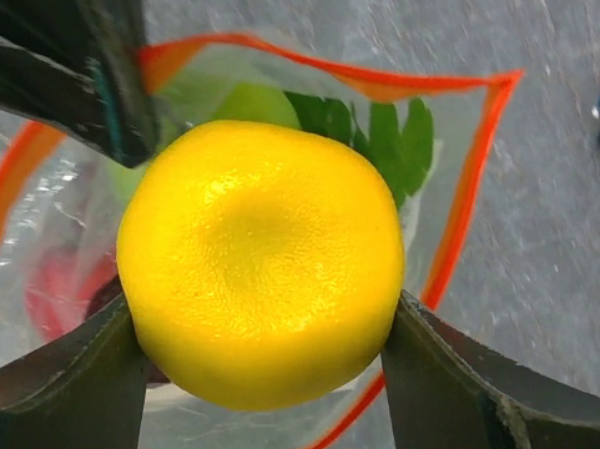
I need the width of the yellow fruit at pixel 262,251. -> The physical width of the yellow fruit at pixel 262,251 comes out to 6.4cm.
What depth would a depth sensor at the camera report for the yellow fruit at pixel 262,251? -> The distance between the lens and the yellow fruit at pixel 262,251 is 11.5cm.
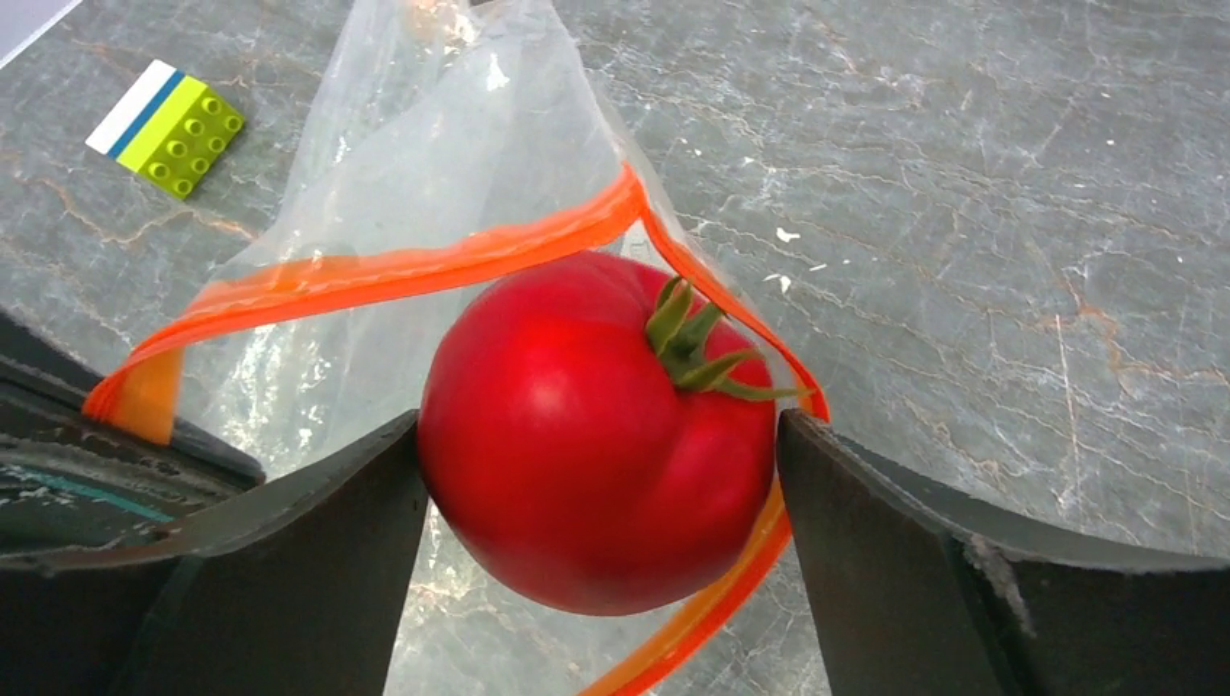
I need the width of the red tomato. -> The physical width of the red tomato comes out to 7.2cm.
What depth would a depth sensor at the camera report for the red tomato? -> The distance between the lens and the red tomato is 10.7cm.
